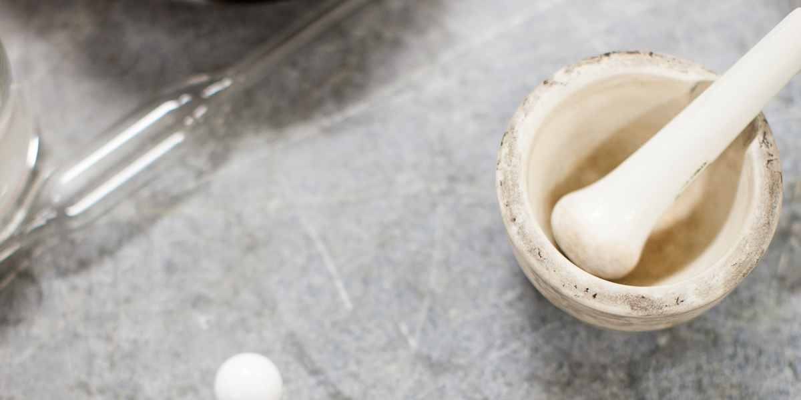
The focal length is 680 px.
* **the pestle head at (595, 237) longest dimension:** 3.6 cm.
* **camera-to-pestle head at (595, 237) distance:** 24.7 cm.
